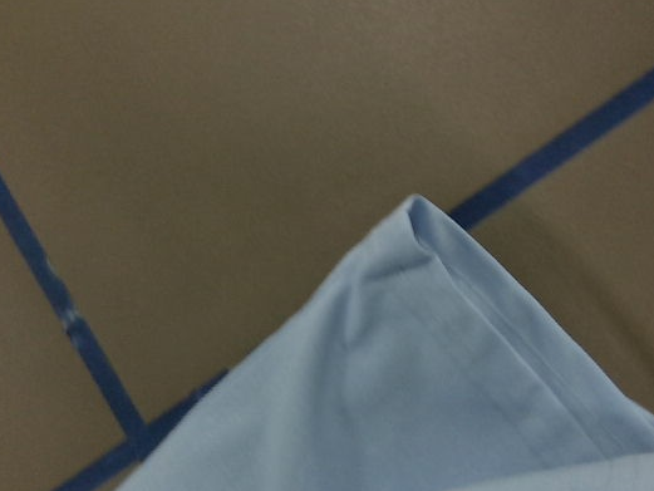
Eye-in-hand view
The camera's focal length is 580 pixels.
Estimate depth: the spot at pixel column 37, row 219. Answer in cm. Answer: 26.2 cm
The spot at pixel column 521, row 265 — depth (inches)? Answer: 8.3 in
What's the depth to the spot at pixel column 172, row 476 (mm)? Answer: 227 mm
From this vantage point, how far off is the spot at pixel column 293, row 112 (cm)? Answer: 23.8 cm
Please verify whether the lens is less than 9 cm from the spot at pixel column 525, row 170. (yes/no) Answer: no
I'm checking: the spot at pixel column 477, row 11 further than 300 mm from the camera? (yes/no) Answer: no
